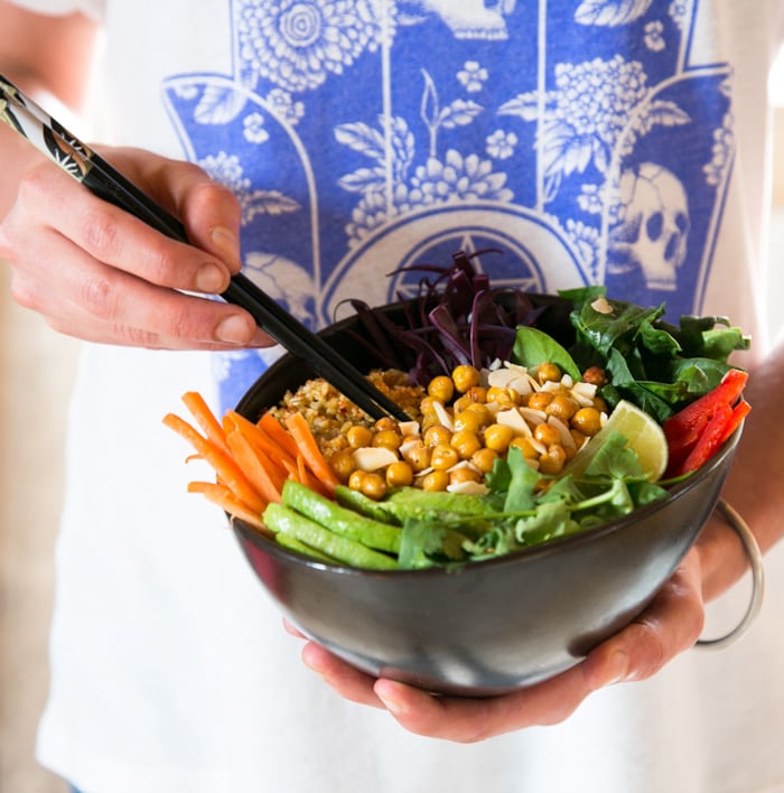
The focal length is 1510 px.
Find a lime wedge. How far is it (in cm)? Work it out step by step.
Position in the image: (635, 439)
Edge pixels: (566, 466), (664, 437)
Span in pixels = √((664 − 566)² + (466 − 437)²) = 102 px
Physical span ≈ 3.9 cm
Distance = focal length × physical span ÷ span in pixels = 1510 × 3.9 ÷ 102 = 57.7 cm
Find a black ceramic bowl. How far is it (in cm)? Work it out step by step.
Position in the image: (479, 597)
Edge pixels: (260, 579), (659, 584)
Span in pixels = √((659 − 260)² + (584 − 579)²) = 399 px
Physical span ≈ 14.2 cm
Distance = focal length × physical span ÷ span in pixels = 1510 × 14.2 ÷ 399 = 53.7 cm
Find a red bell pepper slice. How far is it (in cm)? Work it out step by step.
Position in the image: (706, 425)
Edge pixels: (665, 475), (747, 373)
Span in pixels = √((747 − 665)² + (475 − 373)²) = 131 px
Physical span ≈ 5.0 cm
Distance = focal length × physical span ÷ span in pixels = 1510 × 5.0 ÷ 131 = 57.6 cm
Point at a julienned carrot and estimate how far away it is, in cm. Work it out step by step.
Position in the image: (217, 463)
Edge pixels: (169, 413), (263, 510)
Span in pixels = √((263 − 169)² + (510 − 413)²) = 135 px
Physical span ≈ 5.1 cm
Distance = focal length × physical span ÷ span in pixels = 1510 × 5.1 ÷ 135 = 57.0 cm
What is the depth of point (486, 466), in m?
0.559
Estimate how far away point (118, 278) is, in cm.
59.2
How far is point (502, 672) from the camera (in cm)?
56.6
